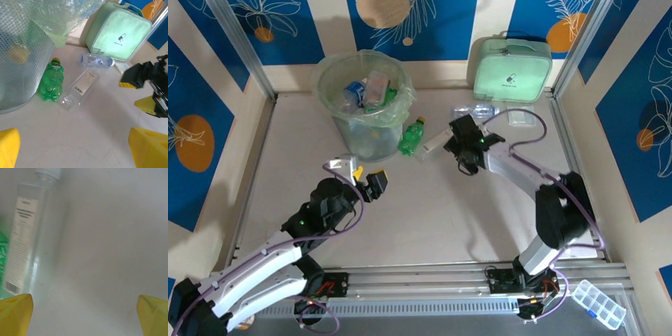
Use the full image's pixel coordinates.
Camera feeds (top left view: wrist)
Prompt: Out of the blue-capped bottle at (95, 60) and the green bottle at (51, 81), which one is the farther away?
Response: blue-capped bottle

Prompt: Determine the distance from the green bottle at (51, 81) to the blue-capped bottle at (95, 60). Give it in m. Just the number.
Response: 0.262

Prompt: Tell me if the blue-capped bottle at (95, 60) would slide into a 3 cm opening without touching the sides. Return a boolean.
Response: False

